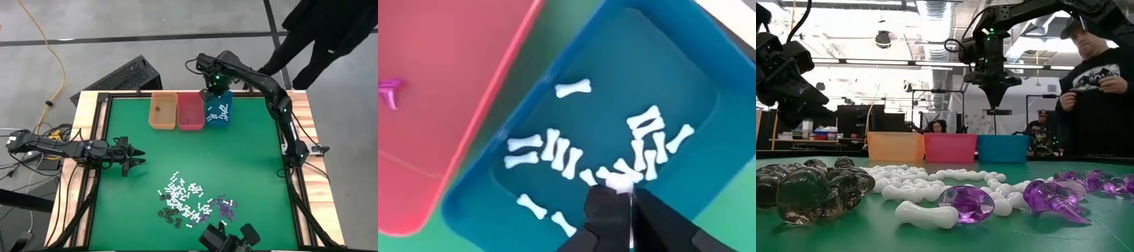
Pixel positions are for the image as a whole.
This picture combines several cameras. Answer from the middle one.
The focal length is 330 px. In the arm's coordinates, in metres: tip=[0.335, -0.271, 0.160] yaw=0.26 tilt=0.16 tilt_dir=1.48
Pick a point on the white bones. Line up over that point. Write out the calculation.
White bones: at (560, 154)
Going straight down, the gripper lands at: (604, 134)
Error right in the picture ≈ -0.032 m
Error up in the picture ≈ -0.014 m
Picture right, in the arm's axes = (cos(yaw), sin(yaw)) = (cos(0.26), sin(0.26)) = (0.966, 0.257)
Picture up, in the arm's axes = (-sin(yaw), cos(yaw)) = (-0.257, 0.966)
Move = error right * picture right + error up * picture up = -0.032 * (0.966, 0.257) + (-0.014) * (-0.257, 0.966) = (-0.027, -0.022) m
Target = tip + move = (0.335, -0.271) + (-0.027, -0.022) = (0.308, -0.293) m
Length of the move = sqrt((-0.027)^2 + (-0.022)^2) = 0.035 m
Already lined up (within 0.02 m)? 0.035 >= 0.02, so no
